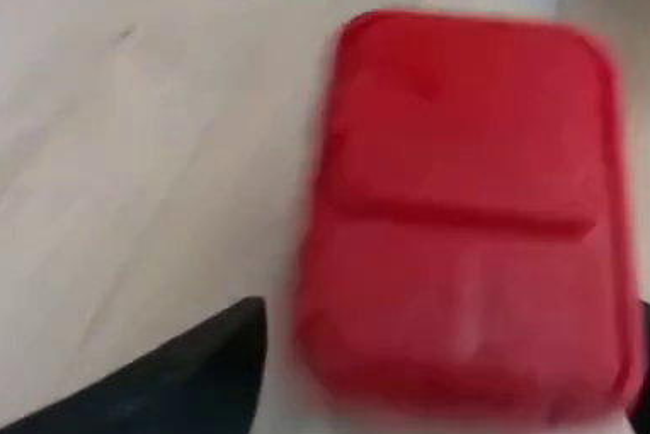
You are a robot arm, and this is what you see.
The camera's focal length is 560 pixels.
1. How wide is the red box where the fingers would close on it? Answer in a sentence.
My estimate is 4.4 centimeters.
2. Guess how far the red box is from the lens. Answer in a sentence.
It's about 7.0 centimeters away.
